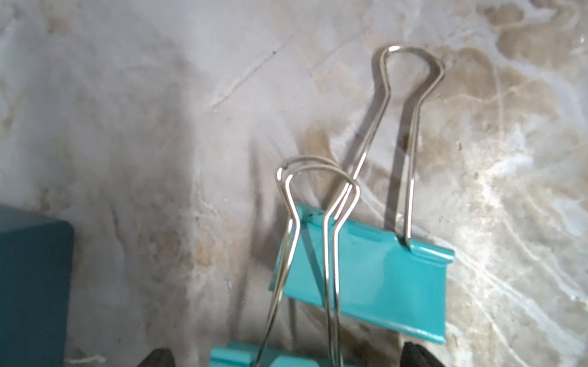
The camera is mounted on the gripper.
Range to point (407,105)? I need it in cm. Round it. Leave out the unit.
10
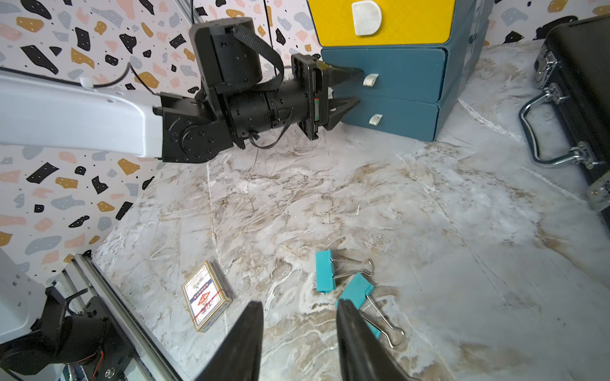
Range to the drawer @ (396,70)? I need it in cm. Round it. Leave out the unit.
30
